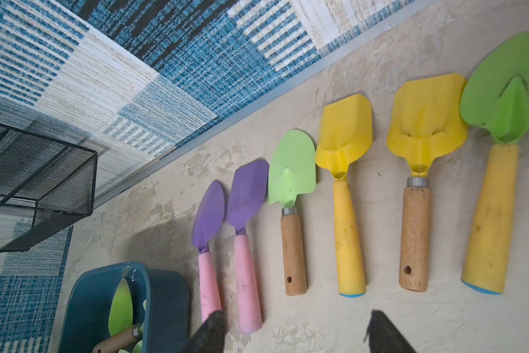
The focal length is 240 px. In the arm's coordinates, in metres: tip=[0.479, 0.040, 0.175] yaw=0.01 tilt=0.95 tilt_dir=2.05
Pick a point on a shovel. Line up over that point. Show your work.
Shovel: at (428, 131)
Where the gripper would land: (388, 306)
Error right in the picture ≈ 0.055 m
Error up in the picture ≈ 0.134 m
Picture right, in the arm's axes = (cos(yaw), sin(yaw)) = (cos(0.01), sin(0.01)) = (1.000, 0.010)
Picture up, in the arm's axes = (-sin(yaw), cos(yaw)) = (-0.010, 1.000)
Move = error right × picture right + error up × picture up = 0.055 × (1.000, 0.010) + 0.134 × (-0.010, 1.000) = (0.054, 0.135) m
Goal = tip + move = (0.479, 0.040) + (0.054, 0.135) = (0.533, 0.175) m
Length of the move = √(0.054² + 0.135²) = 0.145 m
Already lined up (within 0.02 m)? 0.145 ≥ 0.02, so no
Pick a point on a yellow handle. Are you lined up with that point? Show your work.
Yellow handle: at (349, 260)
Where the gripper would land: (388, 306)
Error right in the picture ≈ -0.025 m
Error up in the picture ≈ 0.036 m
Picture right, in the arm's axes = (cos(yaw), sin(yaw)) = (cos(0.01), sin(0.01)) = (1.000, 0.010)
Picture up, in the arm's axes = (-sin(yaw), cos(yaw)) = (-0.010, 1.000)
Move = error right × picture right + error up × picture up = -0.025 × (1.000, 0.010) + 0.036 × (-0.010, 1.000) = (-0.025, 0.036) m
Goal = tip + move = (0.479, 0.040) + (-0.025, 0.036) = (0.454, 0.076) m
Length of the move = √((-0.025)² + 0.036²) = 0.044 m
Lined up (within 0.02 m)? 0.044 ≥ 0.02, so no
